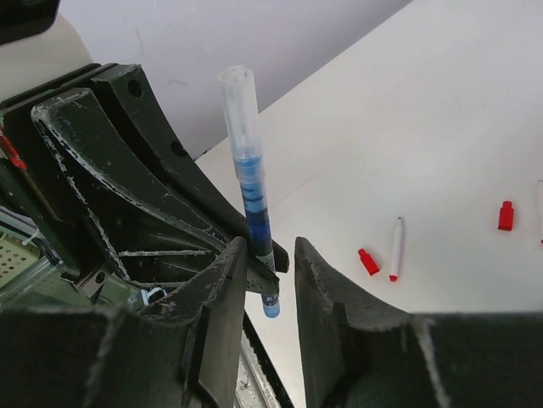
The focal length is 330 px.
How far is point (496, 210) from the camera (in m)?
0.385
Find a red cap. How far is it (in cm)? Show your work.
Pixel: (372, 268)
Opposite edges: (360, 249), (376, 273)
Size in the image = √((376 − 360)² + (273 − 249)²) = 29 px
Physical size ≈ 3.6 cm
Distance = focal length × physical size / size in the image = 330 × 3.6 / 29 = 41.0 cm
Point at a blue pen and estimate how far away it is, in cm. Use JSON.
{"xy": [236, 80], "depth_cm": 10.1}
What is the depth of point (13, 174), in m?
0.129
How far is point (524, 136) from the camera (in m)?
0.420
